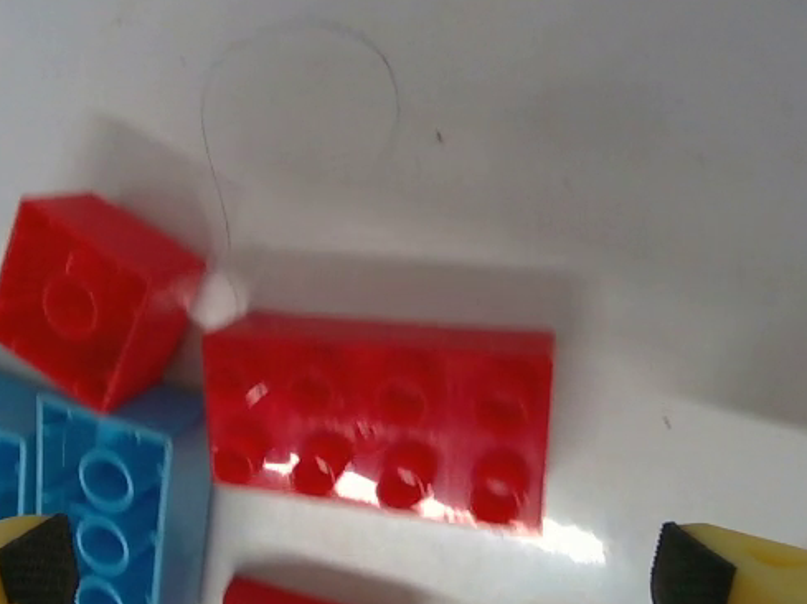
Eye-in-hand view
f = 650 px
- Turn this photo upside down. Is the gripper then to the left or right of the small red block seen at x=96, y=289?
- Left
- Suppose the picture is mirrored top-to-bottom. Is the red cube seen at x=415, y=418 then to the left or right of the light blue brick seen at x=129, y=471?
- Right
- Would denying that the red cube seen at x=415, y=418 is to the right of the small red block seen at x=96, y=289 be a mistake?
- Yes
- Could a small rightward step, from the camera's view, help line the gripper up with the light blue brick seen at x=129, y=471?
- No
